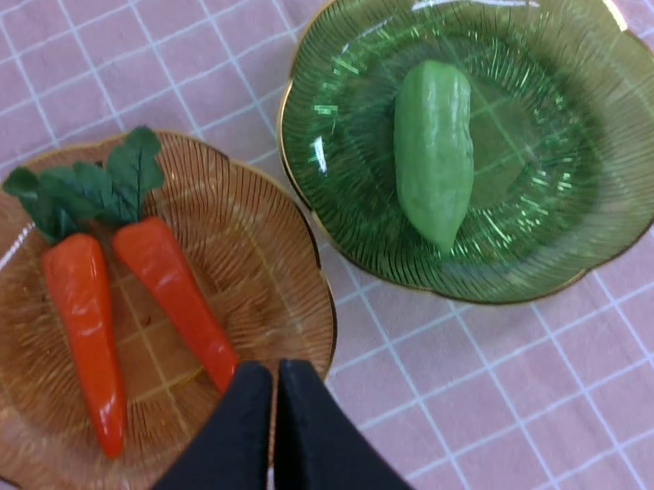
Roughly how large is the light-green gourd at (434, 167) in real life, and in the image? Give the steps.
True span ≈ 12.1 cm
Opposite edges: (430, 60), (437, 246)
Span in the image = √((437 - 430)² + (246 - 60)²) = 186 px
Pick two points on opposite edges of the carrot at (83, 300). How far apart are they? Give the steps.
True span ≈ 16.0 cm
Opposite edges: (37, 176), (126, 414)
Span in the image = √((126 - 37)² + (414 - 176)²) = 254 px
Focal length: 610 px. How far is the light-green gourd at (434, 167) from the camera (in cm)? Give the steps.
Distance = focal length · true span / span in the image = 610 · 12.1 / 186 = 39.7 cm
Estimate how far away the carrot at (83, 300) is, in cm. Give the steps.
Distance = focal length · true span / span in the image = 610 · 16.0 / 254 = 38.4 cm
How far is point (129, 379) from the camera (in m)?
0.403
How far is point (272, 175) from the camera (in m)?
0.428
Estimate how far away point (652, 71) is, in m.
0.394
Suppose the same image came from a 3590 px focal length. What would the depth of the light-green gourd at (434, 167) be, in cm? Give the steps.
Distance = focal length · true span / span in the image = 3590 · 12.1 / 186 = 233.5 cm
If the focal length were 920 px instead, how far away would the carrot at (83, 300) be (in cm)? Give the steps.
Distance = focal length · true span / span in the image = 920 · 16.0 / 254 = 58.0 cm
